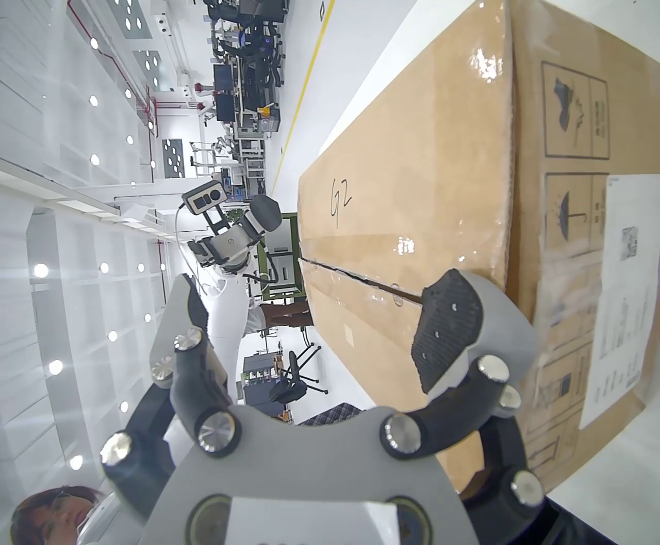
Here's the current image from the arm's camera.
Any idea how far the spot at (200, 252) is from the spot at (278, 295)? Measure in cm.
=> About 169.5 centimeters.
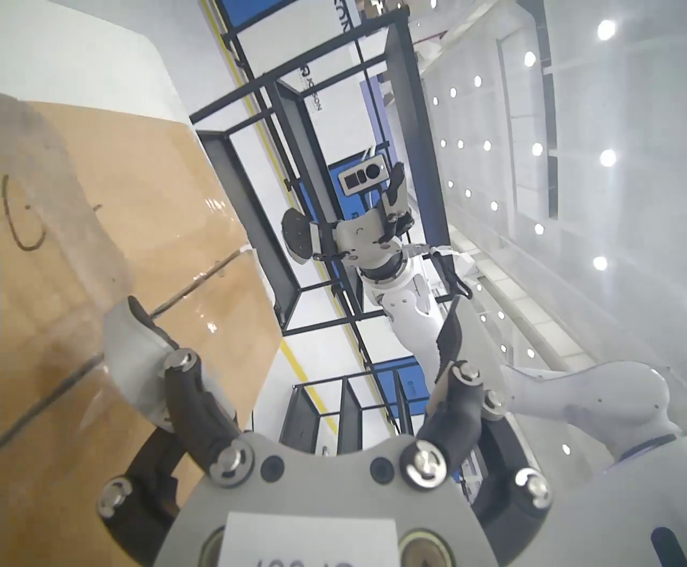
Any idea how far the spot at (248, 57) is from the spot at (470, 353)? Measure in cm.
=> About 318.2 centimeters.
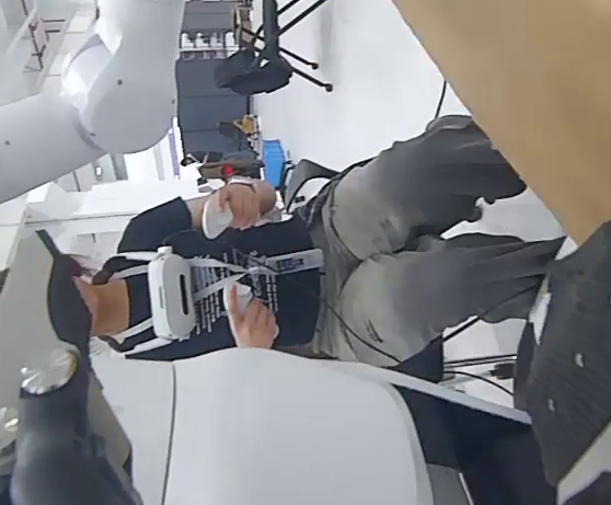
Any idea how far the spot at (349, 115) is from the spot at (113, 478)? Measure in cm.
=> About 303.2 centimeters.
